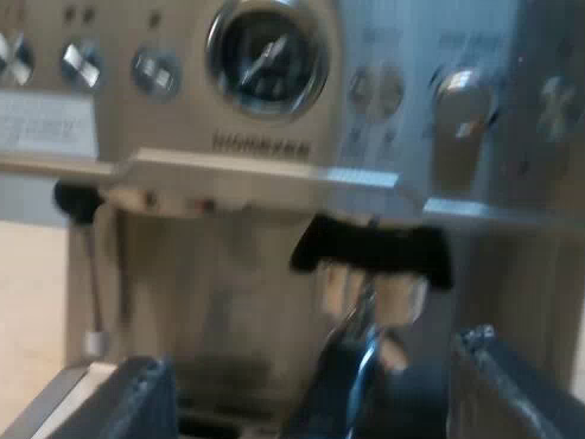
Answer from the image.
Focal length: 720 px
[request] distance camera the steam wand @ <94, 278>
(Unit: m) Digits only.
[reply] 0.45
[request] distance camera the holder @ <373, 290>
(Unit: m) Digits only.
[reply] 0.35
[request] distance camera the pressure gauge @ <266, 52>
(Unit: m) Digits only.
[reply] 0.27
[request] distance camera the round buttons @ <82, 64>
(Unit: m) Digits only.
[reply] 0.29
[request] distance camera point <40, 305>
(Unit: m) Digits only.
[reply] 0.66
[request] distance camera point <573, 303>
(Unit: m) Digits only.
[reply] 0.40
